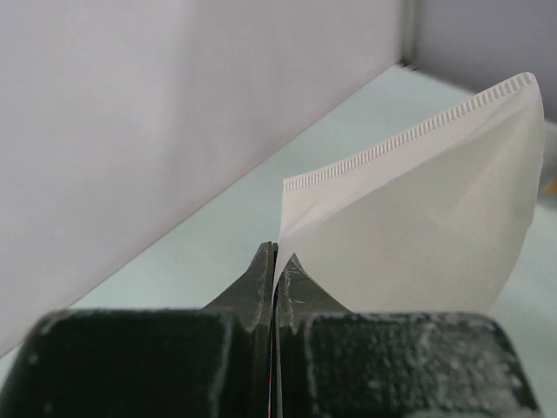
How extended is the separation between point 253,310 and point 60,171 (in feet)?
1.789

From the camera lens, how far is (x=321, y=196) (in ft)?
0.411

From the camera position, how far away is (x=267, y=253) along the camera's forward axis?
13.3 centimetres

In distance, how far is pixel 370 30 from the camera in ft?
2.460

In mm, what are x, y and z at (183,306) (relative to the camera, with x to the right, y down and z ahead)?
(-170, 164, 585)

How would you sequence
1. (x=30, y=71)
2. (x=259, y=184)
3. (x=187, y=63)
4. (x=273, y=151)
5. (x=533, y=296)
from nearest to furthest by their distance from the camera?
1. (x=30, y=71)
2. (x=533, y=296)
3. (x=187, y=63)
4. (x=259, y=184)
5. (x=273, y=151)

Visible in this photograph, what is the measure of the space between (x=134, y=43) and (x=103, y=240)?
34.2 centimetres

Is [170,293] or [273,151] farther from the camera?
[273,151]

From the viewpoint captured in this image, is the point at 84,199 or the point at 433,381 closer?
the point at 433,381

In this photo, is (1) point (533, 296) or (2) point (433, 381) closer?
(2) point (433, 381)

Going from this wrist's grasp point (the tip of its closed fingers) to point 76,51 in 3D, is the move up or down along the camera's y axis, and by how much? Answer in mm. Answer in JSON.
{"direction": "up", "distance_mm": 228}

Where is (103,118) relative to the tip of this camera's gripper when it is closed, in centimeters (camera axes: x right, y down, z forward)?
(-26.6, -15.7, 35.7)

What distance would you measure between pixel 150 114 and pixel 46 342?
0.572m

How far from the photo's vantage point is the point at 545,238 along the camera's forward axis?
20.25 inches

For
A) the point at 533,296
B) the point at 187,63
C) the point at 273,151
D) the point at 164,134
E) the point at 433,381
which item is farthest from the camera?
the point at 273,151

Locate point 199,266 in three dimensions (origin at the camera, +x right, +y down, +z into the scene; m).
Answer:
(-0.151, 0.102, 0.626)

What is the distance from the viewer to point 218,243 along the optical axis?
0.647m

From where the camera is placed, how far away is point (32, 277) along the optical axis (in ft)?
1.874

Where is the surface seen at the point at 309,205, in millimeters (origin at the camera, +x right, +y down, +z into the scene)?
(10, -2, 124)

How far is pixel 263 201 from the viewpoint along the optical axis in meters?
0.681

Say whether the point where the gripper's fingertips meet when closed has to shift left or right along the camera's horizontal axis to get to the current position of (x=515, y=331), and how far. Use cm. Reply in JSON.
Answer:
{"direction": "right", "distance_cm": 31.6}

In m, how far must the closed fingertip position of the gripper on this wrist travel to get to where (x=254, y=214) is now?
0.522

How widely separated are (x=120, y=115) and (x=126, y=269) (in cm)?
30.2

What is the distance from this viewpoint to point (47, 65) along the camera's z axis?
0.432 m

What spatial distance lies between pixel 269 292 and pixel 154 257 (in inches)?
24.50

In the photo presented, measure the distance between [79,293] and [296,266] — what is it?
0.673 metres

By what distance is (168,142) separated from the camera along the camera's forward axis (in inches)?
23.34
